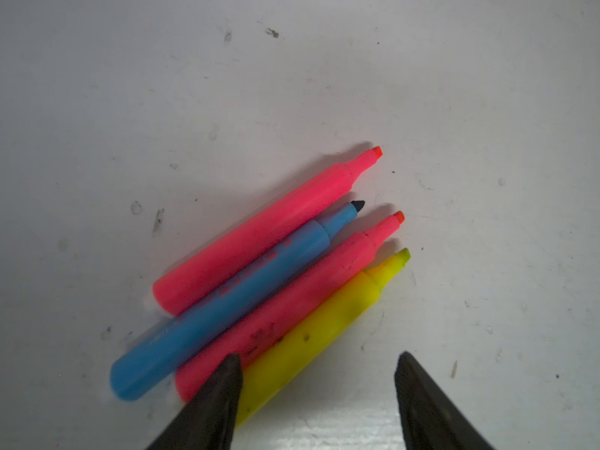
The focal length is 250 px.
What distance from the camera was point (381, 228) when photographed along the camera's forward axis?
0.400 ft

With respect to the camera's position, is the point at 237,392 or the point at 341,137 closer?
the point at 237,392

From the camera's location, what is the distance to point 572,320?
0.140 m

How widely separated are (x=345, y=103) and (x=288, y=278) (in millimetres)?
94

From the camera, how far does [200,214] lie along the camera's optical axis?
0.118 m

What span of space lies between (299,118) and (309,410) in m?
0.131

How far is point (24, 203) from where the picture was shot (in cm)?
10.9

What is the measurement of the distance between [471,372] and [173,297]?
0.147m

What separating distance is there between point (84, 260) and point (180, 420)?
78mm

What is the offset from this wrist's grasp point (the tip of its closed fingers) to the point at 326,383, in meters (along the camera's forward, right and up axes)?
(0.022, 0.007, -0.019)

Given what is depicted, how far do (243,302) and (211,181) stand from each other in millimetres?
54

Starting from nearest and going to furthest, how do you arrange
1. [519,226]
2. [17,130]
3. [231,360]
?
1. [231,360]
2. [17,130]
3. [519,226]

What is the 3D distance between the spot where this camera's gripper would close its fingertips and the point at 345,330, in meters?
0.031

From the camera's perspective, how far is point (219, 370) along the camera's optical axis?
86 mm

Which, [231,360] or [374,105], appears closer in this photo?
[231,360]

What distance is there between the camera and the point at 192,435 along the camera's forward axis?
6.5 cm

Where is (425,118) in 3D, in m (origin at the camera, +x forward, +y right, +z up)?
(0.144, 0.075, 0.059)

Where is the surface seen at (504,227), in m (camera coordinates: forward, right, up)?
(0.142, 0.121, -0.001)

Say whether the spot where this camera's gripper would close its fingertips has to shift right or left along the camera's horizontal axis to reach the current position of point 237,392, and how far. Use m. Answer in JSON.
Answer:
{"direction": "left", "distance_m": 0.028}

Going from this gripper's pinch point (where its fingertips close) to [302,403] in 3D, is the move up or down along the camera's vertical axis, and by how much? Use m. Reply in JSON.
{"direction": "down", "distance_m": 0.025}

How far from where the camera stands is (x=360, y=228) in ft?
0.422

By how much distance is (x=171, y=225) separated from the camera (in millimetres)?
116

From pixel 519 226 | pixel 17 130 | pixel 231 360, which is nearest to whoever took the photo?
pixel 231 360

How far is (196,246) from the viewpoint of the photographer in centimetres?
11.6

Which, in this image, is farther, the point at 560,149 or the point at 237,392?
the point at 560,149

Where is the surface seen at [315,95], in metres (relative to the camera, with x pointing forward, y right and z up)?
(0.136, 0.009, 0.066)

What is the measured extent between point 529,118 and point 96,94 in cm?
24.8
